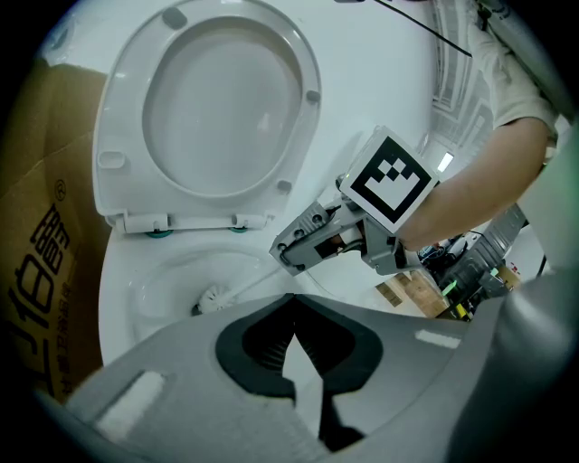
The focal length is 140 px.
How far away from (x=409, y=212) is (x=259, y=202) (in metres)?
0.261

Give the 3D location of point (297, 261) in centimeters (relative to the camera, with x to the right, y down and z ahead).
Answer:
(0.8, 4.4, 17.9)

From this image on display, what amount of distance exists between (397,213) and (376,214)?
1.7 cm

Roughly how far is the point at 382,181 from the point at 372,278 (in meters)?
0.776

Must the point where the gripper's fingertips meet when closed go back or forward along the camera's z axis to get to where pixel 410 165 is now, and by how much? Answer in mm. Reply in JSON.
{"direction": "back", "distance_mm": 33}

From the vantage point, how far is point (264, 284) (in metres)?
0.326

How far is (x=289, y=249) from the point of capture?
0.586 feet

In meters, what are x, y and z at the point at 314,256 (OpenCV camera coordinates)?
(0.028, 0.033, 0.160)

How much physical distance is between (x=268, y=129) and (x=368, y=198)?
22.1 cm

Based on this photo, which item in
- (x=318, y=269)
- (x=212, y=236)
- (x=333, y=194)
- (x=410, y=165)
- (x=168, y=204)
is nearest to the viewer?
(x=410, y=165)

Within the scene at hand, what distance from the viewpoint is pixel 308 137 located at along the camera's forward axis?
10.18 inches

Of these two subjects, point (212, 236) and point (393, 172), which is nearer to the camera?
point (393, 172)

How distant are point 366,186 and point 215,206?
244 millimetres

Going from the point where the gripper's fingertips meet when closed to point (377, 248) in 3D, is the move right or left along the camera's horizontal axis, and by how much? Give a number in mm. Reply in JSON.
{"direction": "right", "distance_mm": 75}

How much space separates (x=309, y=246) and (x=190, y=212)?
0.713 feet

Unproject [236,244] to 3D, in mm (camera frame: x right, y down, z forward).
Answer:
(-117, 34, 281)

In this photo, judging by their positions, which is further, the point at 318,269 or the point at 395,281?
the point at 395,281

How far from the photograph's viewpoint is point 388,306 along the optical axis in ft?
3.322

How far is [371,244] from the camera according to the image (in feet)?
0.386

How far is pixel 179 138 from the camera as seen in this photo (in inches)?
5.54

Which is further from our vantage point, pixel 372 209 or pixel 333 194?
pixel 333 194

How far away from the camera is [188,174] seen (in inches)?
6.95

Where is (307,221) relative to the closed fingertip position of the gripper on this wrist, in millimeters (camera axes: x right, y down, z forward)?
(12, -63, 59)

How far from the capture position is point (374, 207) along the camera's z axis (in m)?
0.099

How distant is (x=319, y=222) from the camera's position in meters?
0.166

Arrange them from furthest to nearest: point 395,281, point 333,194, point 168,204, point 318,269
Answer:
point 395,281
point 318,269
point 333,194
point 168,204

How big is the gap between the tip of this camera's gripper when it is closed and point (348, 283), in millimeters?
789
